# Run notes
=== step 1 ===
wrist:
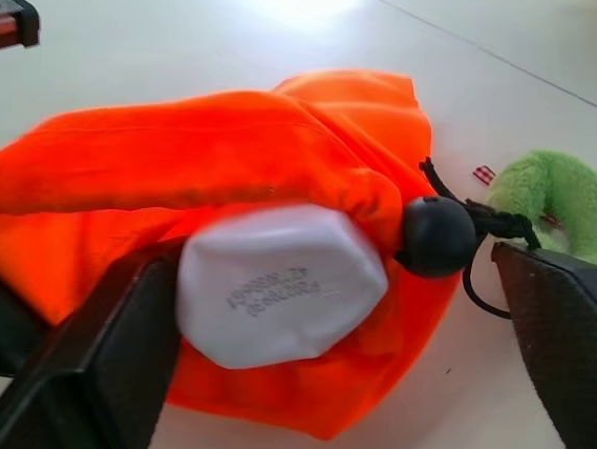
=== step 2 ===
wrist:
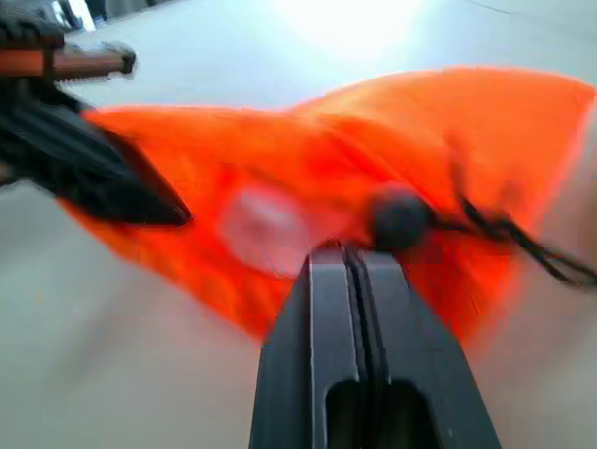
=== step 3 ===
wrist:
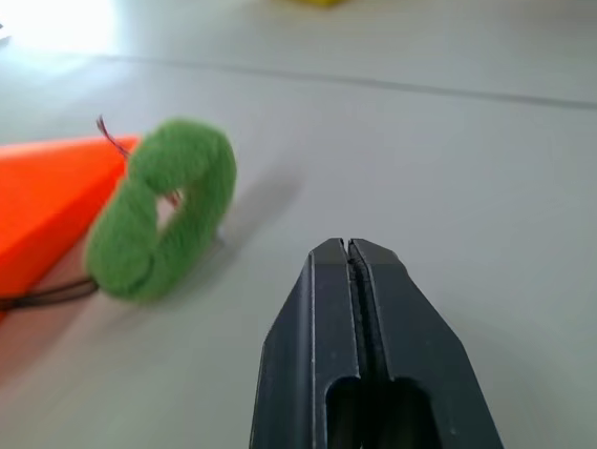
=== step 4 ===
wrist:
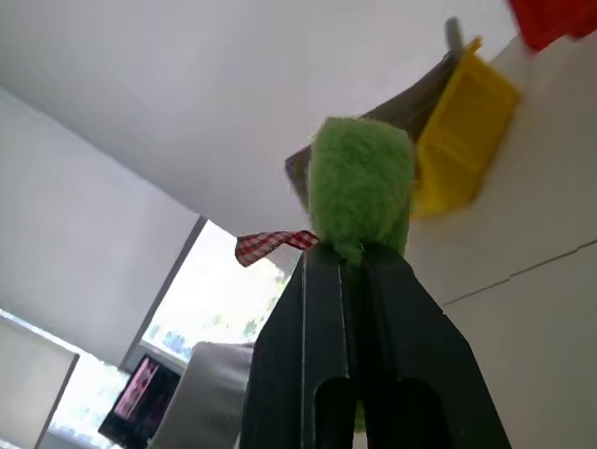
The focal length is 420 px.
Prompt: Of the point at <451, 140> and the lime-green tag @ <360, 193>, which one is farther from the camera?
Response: the point at <451, 140>

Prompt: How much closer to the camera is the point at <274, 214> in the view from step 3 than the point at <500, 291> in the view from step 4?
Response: 3.7 inches

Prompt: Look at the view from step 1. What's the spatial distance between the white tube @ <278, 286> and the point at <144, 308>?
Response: 1.0 inches

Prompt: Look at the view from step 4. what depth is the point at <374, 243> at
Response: 3.5 inches

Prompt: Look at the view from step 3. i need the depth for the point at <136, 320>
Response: 6.5 inches

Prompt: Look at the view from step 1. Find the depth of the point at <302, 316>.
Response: 3.3 inches

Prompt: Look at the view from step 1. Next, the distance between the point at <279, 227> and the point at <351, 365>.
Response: 1.7 inches

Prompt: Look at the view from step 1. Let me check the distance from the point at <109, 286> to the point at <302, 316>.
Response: 1.5 inches

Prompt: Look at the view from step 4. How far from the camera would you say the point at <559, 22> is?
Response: 11.6 inches

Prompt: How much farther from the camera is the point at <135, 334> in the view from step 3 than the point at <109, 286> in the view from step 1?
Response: 3.5 inches

